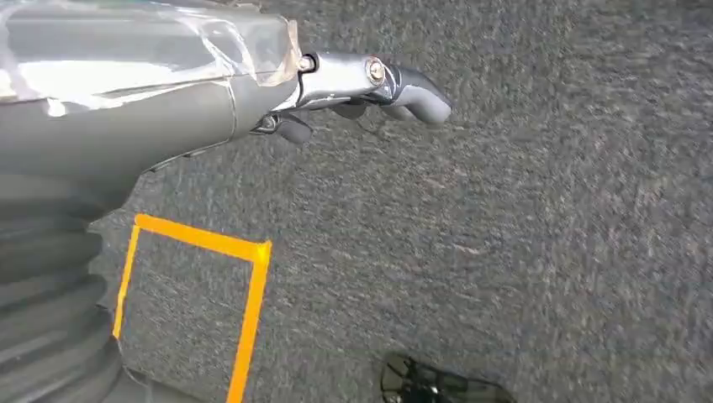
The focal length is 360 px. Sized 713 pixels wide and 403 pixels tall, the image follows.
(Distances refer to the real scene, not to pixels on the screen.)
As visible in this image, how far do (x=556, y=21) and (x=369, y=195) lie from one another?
39.1 cm

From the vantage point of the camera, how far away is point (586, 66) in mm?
506

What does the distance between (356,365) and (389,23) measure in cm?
60.6

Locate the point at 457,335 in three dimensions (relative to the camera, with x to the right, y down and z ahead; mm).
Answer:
(142, 198, 537)

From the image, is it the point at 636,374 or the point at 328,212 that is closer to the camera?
the point at 636,374

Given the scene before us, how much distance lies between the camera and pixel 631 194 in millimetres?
465

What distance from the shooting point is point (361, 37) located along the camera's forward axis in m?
0.68

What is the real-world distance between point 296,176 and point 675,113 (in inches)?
23.15

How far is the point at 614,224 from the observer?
1.537ft

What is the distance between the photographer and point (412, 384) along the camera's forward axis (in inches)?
21.55

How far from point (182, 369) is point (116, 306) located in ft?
0.93

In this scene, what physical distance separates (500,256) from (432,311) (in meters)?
0.13

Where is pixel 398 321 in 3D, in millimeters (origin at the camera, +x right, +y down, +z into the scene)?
(57, 191, 579)

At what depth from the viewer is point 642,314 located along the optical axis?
0.45m

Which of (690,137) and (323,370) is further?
(323,370)

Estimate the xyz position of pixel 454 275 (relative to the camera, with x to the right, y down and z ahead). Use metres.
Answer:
(0.140, 0.110, 0.550)

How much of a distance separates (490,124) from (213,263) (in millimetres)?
613

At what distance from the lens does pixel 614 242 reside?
0.47 meters

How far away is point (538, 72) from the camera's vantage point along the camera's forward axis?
0.53m

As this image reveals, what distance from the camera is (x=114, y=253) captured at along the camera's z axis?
36.60 inches
